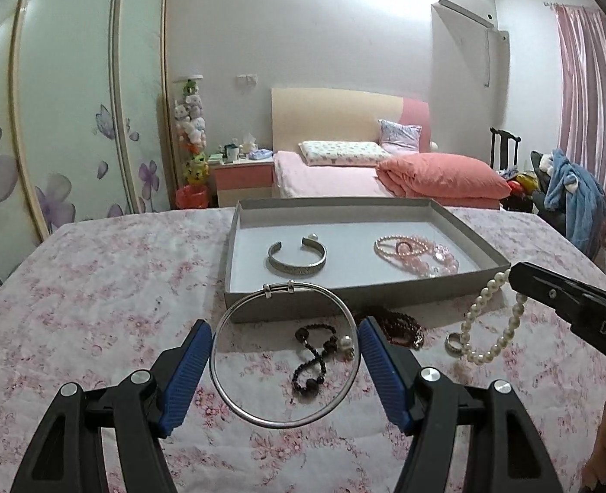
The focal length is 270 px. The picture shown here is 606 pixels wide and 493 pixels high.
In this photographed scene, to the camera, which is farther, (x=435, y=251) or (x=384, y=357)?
(x=435, y=251)

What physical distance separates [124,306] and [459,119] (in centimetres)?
309.1

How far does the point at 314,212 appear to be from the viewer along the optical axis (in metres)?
0.40

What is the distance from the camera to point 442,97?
6.939 feet

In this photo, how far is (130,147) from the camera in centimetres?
128.4

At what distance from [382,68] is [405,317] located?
2474 millimetres

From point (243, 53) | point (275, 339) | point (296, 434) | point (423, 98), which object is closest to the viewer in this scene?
point (296, 434)

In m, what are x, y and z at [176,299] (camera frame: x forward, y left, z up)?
(0.245, 0.127, -0.053)

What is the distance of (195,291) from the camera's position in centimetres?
25.8

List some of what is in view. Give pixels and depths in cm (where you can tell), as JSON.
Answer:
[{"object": "silver cuff", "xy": [296, 259], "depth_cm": 31.2}, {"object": "pearl bracelet", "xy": [477, 311]}, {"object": "grey tray", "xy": [417, 289], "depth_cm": 23.5}, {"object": "black bead bracelet", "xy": [315, 358]}, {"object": "small ring", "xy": [453, 343]}, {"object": "thin silver bangle", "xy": [280, 288]}]

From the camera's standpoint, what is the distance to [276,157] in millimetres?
2015

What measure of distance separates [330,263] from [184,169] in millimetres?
2059

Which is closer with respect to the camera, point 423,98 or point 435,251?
point 435,251

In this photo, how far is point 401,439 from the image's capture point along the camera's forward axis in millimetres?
134

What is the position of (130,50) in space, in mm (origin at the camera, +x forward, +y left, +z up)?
(1052, 1034, 1234)

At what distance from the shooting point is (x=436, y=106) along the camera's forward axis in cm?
216.0

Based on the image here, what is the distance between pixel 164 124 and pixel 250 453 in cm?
230.6

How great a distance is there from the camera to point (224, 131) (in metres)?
2.04
